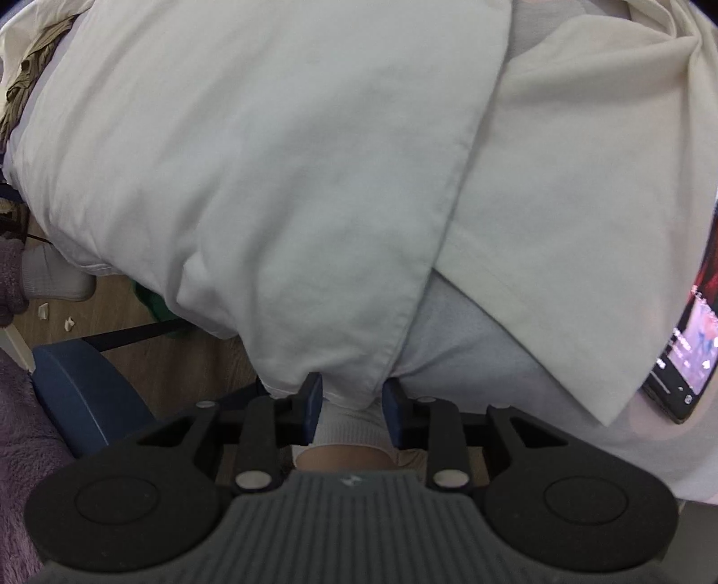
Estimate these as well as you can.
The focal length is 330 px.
lens-to-point at column 234, row 199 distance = 150mm
the point at column 323, row 330 depth beyond the point at column 331, row 557 = 109mm
real distance the point at column 405, row 224 to the point at column 214, row 204 = 94mm
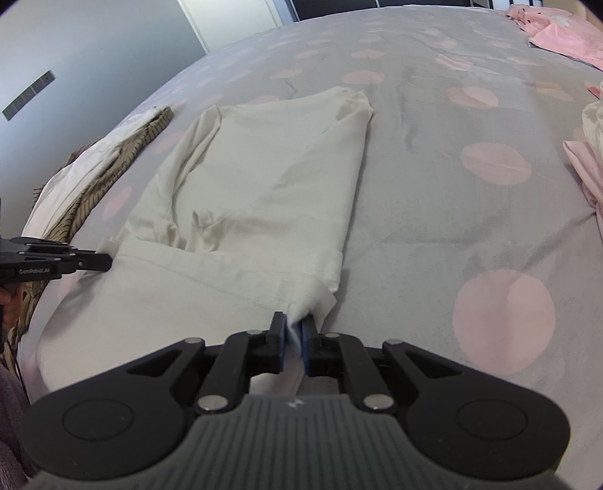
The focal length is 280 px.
lens-to-point at column 374, row 211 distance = 210mm
the point at column 104, row 147 depth beyond the point at column 431, row 147 = 318mm
real distance the point at column 95, row 69 to the point at column 104, row 147 = 1547mm
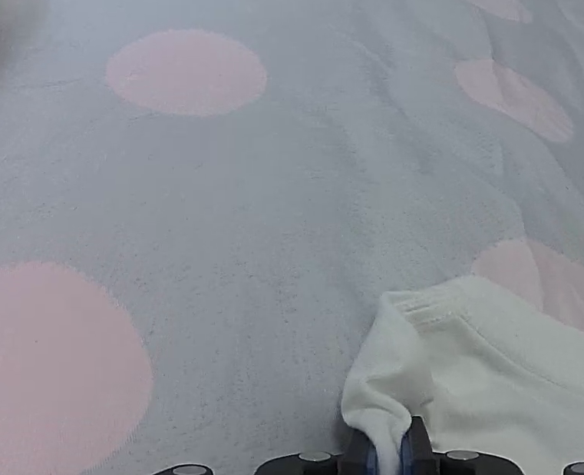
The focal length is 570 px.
lens-to-point at column 544, row 313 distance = 193mm
the point at column 471, row 48 depth beyond the point at column 421, row 252 = 118mm
real distance the point at column 471, row 48 to the point at column 421, row 252 = 178mm
